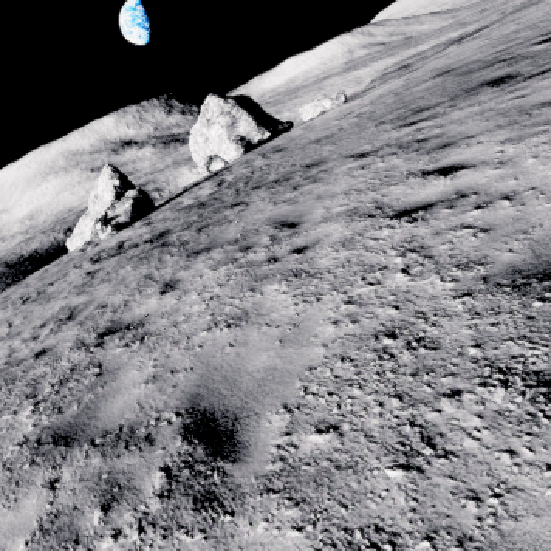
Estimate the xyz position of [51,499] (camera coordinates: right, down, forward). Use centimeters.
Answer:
(-158, 154, 373)

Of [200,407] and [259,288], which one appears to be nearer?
[200,407]

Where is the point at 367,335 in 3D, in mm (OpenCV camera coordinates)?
(662, 405, 3653)

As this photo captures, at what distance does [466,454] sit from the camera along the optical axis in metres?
2.41

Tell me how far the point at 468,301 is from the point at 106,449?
9.51 ft

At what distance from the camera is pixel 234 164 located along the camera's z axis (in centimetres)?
2439

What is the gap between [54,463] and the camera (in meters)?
4.17

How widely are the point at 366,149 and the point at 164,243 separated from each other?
4.71 meters

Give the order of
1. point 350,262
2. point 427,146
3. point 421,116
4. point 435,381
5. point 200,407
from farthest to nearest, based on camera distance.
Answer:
point 421,116
point 427,146
point 350,262
point 200,407
point 435,381

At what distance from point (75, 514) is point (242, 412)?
123 centimetres

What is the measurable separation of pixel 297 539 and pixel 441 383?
111 centimetres

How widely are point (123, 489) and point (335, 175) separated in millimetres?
6434

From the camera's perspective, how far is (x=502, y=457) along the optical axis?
2304 mm

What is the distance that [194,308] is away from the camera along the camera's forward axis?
591 centimetres

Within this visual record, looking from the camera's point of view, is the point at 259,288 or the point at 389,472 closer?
the point at 389,472

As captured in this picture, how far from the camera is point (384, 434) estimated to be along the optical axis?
9.06 ft

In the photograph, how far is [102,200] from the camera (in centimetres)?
4039

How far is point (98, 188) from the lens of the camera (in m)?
40.8

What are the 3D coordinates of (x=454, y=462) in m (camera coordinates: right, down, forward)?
(0.82, 0.83, 2.40)

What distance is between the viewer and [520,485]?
2.16 meters

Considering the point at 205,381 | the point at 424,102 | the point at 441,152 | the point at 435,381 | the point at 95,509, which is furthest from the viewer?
the point at 424,102

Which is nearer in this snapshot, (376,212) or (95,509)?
(95,509)

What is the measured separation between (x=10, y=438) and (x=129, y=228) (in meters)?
16.0
